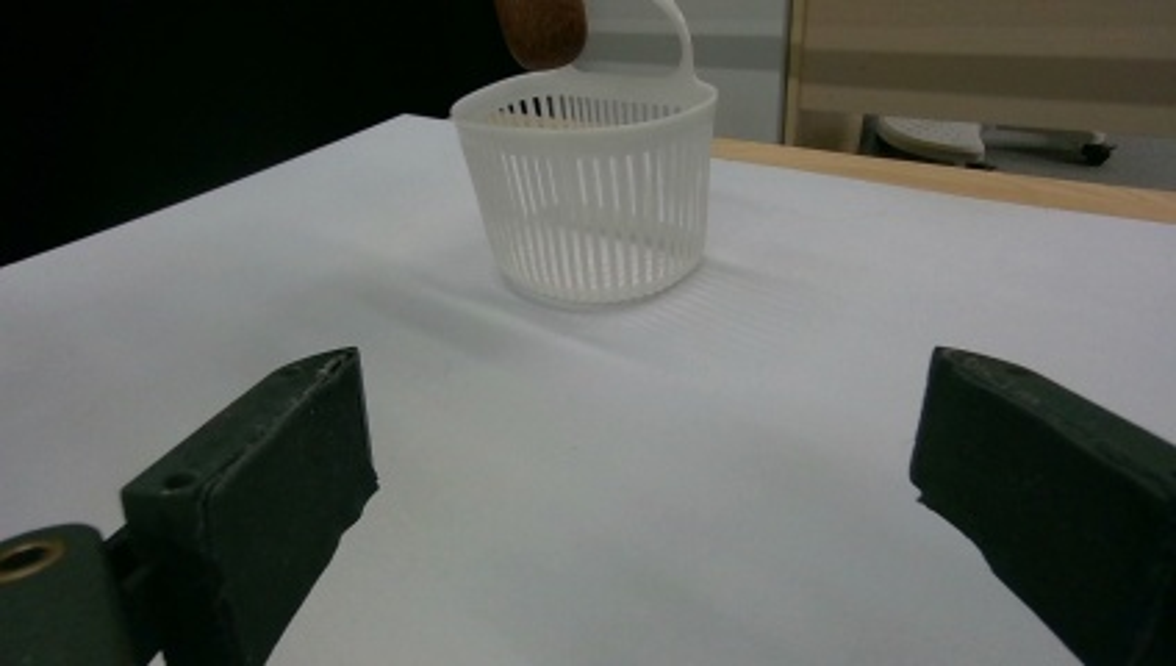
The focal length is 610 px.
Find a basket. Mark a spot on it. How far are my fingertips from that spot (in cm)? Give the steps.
Where the fingertips would meet: at (634, 367), depth: about 11.2 cm
Basket: at (589, 195), depth: about 27.5 cm
Ahead = object depth - fingertip depth = 27.5 - 11.2 = 16.3 cm
Right of the fingertips: about -0.8 cm
Down from the fingertips: about -6.9 cm
Total distance = sqrt(ahead^2 + right^2 + down^2) = sqrt(16.3^2 + (-0.8)^2 + (-6.9)^2) = 17.7 cm
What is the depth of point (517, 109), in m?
0.355
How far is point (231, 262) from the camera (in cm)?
42.0
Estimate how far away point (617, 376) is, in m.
0.273
